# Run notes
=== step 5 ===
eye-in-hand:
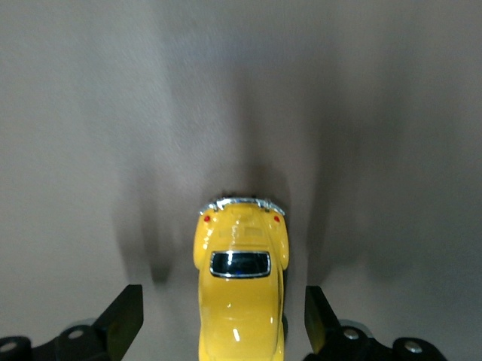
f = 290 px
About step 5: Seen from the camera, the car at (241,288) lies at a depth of 11.7 centimeters.
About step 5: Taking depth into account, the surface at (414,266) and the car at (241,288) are 9.6 centimeters apart.
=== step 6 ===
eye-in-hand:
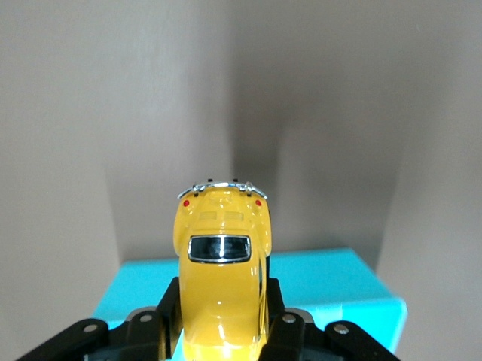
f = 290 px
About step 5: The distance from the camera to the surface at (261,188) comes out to 14.0 centimeters.
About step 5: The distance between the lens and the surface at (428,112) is 12.8 centimeters.
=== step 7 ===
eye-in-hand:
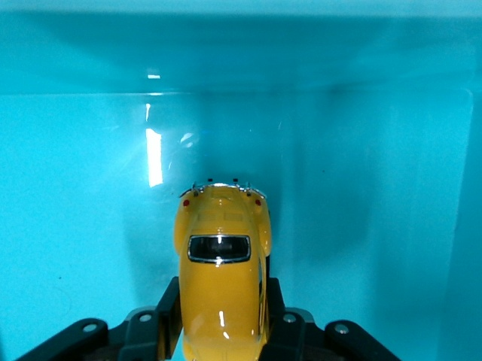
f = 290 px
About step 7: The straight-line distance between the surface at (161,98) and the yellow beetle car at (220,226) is 7.9 centimeters.
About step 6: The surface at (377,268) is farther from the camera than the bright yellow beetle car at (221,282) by 27.6 centimeters.
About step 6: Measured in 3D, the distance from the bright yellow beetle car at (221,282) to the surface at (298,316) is 3.4 centimeters.
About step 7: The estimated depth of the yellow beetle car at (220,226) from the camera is 12.0 centimeters.
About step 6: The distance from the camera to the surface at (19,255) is 32.5 centimeters.
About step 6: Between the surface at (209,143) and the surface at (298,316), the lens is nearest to the surface at (298,316).
